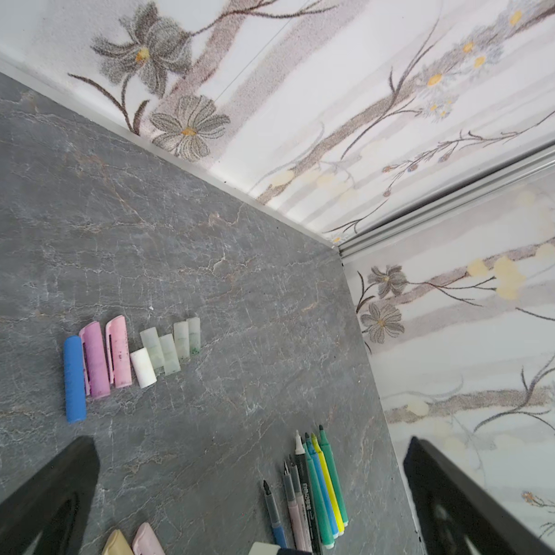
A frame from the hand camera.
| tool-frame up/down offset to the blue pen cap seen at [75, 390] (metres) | 0.086 down |
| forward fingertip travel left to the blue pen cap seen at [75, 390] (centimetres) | 10.9 |
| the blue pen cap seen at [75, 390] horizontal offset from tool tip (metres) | 0.129 to the left |
